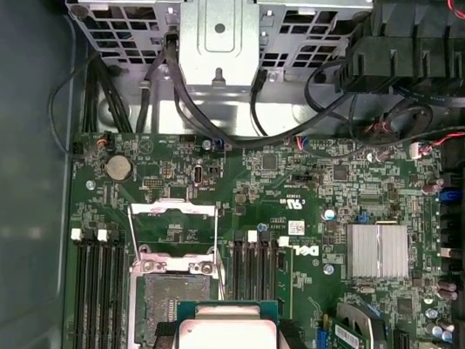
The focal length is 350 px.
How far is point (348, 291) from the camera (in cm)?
27.4
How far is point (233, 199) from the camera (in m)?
0.282
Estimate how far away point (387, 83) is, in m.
0.223
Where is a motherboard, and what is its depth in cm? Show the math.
Pixel: (329, 238)
Edge pixels: (68, 248), (440, 267)
Size in the image = √((440 - 68)² + (267 - 248)²) = 372 px
True size ≈ 30.0 cm
Distance = focal length × true size / size in the image = 350 × 30.0 / 372 = 28.2 cm
